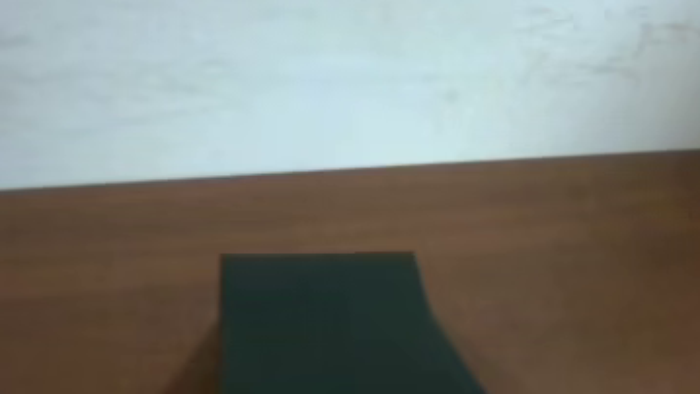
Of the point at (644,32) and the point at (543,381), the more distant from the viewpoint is the point at (644,32).
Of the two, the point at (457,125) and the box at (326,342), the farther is the point at (457,125).
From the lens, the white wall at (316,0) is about 61.3cm away.
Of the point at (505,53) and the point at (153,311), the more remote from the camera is the point at (505,53).
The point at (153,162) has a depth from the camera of 69.5cm.
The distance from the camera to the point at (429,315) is 60.4cm.
